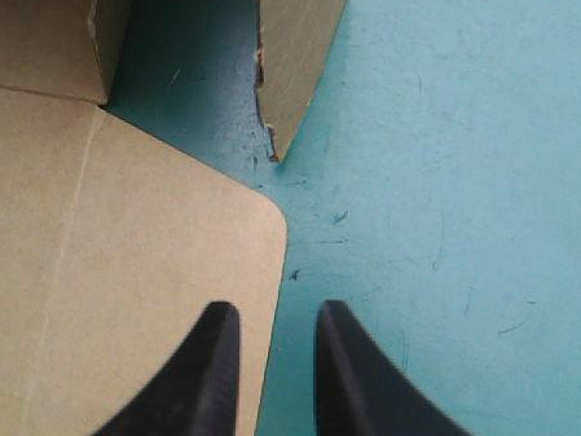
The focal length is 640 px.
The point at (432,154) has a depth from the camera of 11.6 inches.
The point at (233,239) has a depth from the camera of 11.3 inches.
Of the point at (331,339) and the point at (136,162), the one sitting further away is the point at (136,162).
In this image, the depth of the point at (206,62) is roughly 11.8 inches.
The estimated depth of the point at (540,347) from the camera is 11.2 inches.
